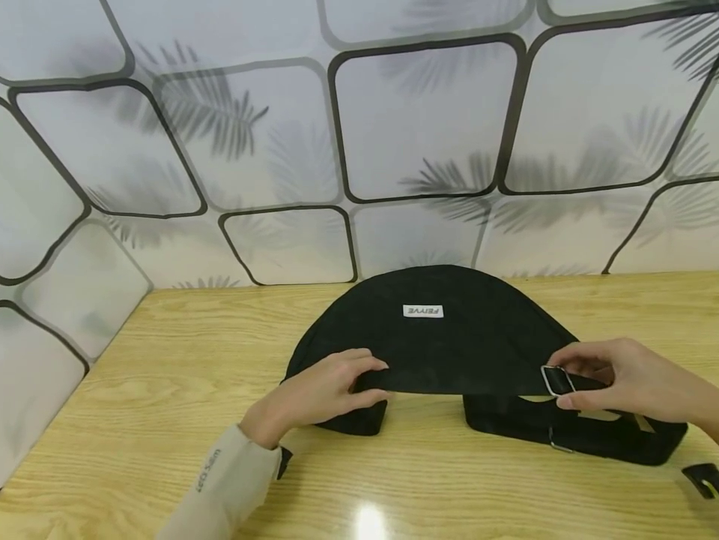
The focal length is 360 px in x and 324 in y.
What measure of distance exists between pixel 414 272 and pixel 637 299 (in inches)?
12.77

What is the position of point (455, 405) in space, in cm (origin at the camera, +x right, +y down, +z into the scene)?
(11.4, 17.9, 43.8)

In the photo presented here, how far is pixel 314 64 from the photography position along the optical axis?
365 millimetres

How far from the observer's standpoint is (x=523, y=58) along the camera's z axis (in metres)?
0.36

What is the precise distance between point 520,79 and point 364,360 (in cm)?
35.7

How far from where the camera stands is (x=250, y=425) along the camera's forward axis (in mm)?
335

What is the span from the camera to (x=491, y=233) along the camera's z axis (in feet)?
1.77

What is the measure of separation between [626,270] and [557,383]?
0.34 metres

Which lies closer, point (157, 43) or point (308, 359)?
point (157, 43)

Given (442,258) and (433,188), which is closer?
(433,188)

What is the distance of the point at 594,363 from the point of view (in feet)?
1.28

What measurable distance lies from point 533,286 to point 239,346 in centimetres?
47.5

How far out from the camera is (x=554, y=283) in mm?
599

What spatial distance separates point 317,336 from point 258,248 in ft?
0.60

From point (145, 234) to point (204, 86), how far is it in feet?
0.95

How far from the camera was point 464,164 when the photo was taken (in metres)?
0.45

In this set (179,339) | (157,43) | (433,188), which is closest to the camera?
(157,43)

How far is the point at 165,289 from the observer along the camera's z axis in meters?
0.66

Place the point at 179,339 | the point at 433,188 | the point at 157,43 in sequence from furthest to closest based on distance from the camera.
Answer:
the point at 179,339, the point at 433,188, the point at 157,43

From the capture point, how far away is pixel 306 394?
34.7 centimetres

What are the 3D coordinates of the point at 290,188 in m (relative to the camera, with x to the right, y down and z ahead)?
(-0.094, -0.121, 0.479)

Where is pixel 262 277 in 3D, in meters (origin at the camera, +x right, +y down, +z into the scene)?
(-0.171, 0.014, 0.625)

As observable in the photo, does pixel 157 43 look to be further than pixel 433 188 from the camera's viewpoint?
No
